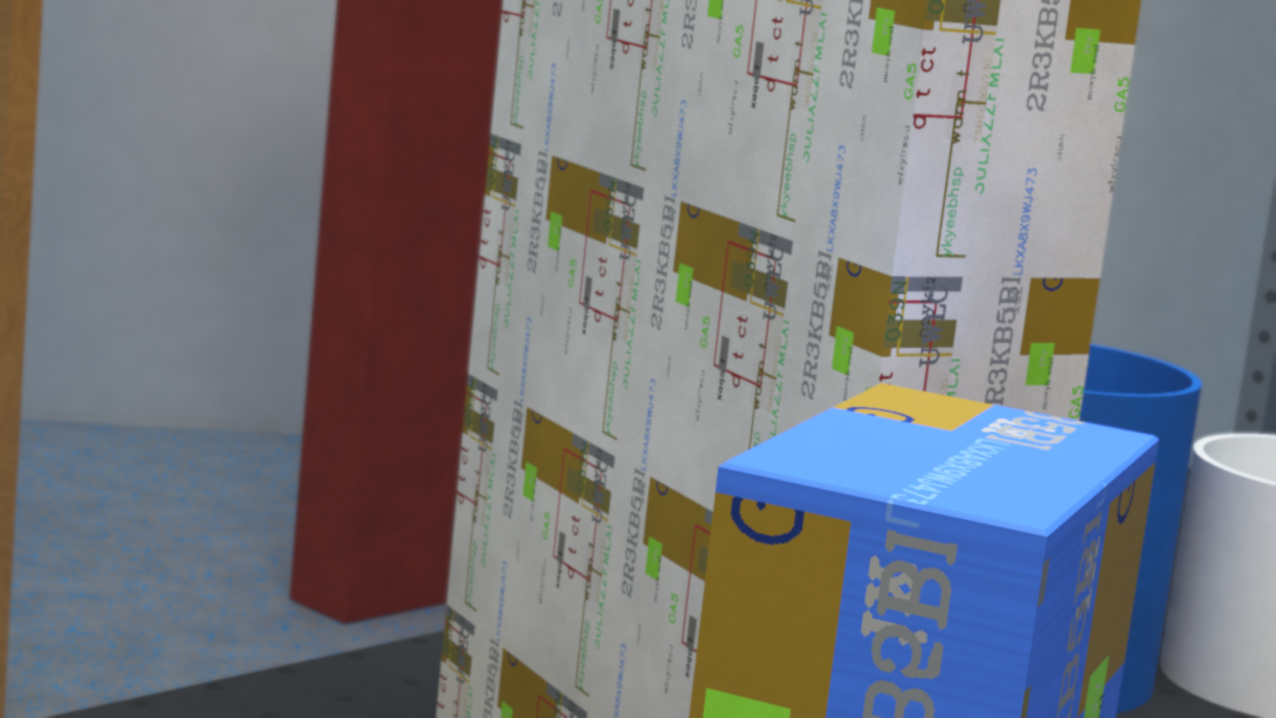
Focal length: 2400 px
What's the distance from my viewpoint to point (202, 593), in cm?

313.7

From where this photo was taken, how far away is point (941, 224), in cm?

51.8

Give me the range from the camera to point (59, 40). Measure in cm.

377.6

